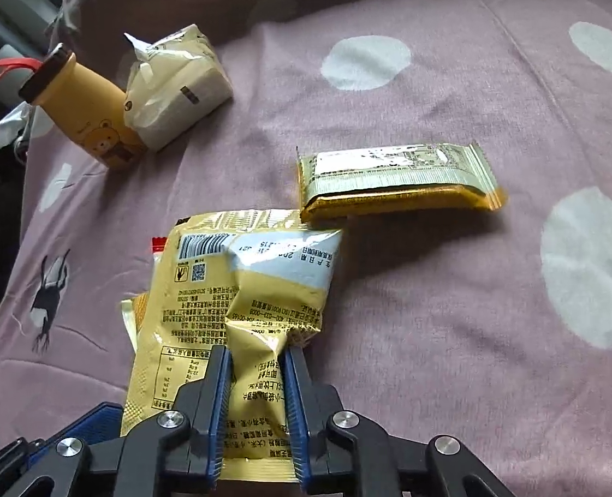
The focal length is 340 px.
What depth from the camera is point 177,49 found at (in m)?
0.233

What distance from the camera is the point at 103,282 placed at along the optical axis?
0.223 meters

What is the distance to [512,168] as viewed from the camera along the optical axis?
0.457 ft

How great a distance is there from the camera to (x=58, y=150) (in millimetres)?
381

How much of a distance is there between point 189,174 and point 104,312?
11.9 cm

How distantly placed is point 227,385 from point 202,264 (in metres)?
0.059

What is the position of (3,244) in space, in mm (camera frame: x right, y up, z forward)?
(-1918, 62, 1507)

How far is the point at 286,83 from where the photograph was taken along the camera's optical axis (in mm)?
229

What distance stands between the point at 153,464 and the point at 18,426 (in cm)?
29.2

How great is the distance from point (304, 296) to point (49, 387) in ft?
0.779

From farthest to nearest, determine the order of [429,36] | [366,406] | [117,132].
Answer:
[117,132], [429,36], [366,406]

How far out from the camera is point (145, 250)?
21.7 cm

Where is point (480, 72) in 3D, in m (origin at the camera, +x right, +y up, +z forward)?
(0.113, 0.110, 0.170)

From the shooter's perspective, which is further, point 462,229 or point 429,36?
point 429,36

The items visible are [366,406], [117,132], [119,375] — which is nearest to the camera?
[366,406]

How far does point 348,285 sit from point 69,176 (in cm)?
37.4

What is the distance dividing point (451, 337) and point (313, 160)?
0.325 feet

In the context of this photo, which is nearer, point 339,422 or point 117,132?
point 339,422

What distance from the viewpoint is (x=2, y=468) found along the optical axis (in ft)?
0.247

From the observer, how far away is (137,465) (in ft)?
0.179

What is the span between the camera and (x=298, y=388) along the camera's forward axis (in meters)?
0.092

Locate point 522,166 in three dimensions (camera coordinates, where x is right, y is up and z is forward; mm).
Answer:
(107, 41, 137)
